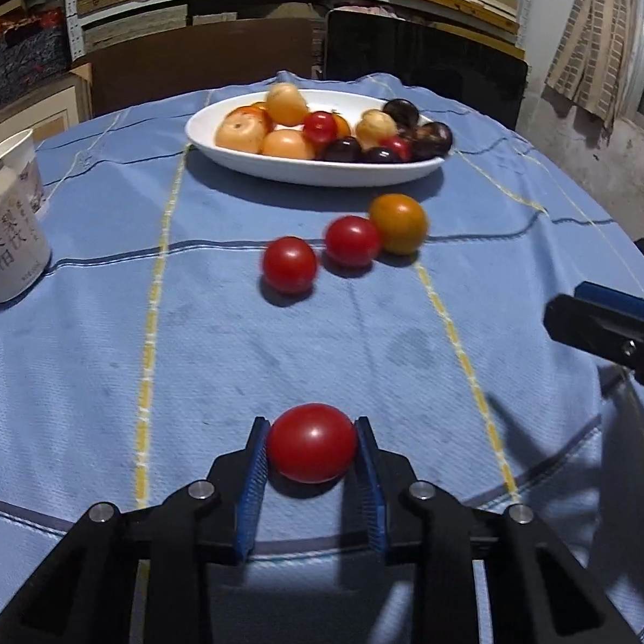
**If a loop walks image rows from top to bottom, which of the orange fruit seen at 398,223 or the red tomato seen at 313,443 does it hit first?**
The orange fruit.

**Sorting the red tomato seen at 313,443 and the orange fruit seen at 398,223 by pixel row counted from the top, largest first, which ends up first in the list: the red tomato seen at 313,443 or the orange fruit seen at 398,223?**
The red tomato.

